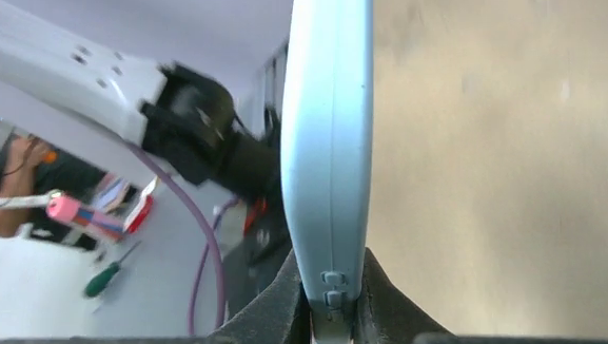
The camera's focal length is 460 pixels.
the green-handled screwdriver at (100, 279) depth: 0.802 m
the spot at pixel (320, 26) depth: 0.067 m
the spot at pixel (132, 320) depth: 0.636 m
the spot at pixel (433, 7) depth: 0.454 m
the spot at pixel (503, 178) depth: 0.277 m
